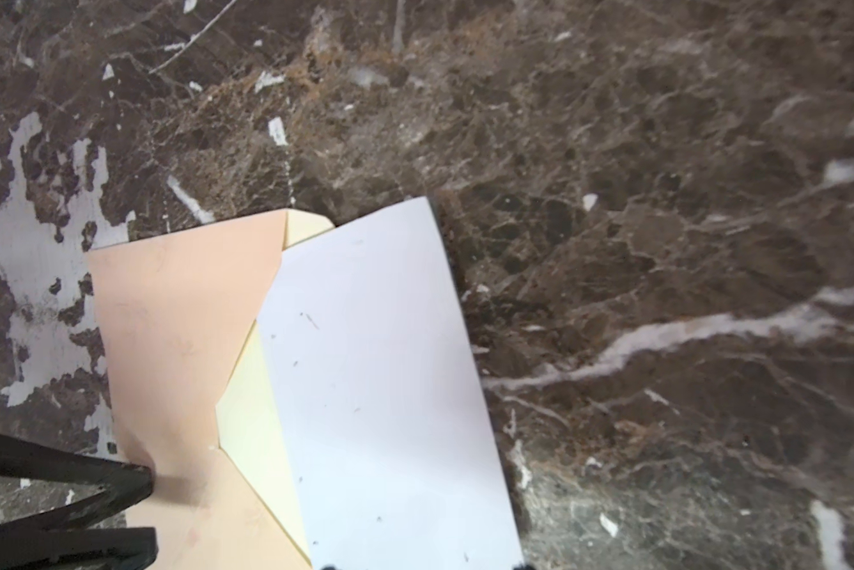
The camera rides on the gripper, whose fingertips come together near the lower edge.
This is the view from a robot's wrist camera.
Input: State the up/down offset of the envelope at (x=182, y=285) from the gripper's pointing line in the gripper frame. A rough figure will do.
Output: Up 1 cm
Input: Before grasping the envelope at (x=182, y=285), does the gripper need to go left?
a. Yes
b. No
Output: a.
